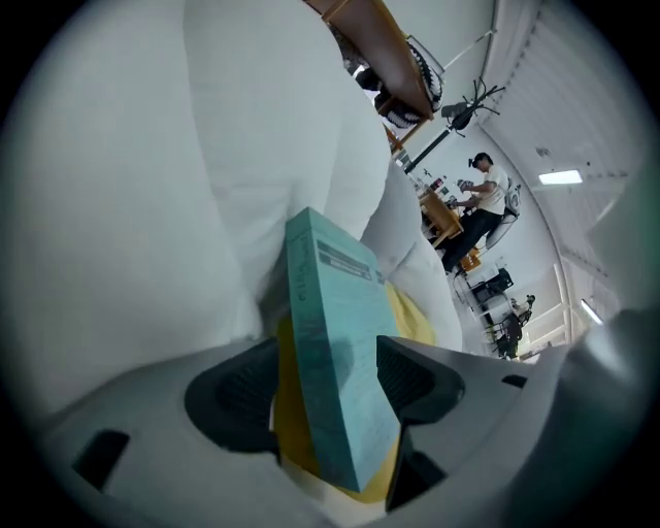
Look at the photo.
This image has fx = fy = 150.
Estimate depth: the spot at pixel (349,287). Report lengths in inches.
6.2
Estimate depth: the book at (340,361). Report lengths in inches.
4.1
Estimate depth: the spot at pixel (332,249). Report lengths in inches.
6.3
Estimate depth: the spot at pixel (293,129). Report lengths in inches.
4.1
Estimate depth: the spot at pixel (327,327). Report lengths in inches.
4.3
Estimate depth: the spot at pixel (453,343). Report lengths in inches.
12.8
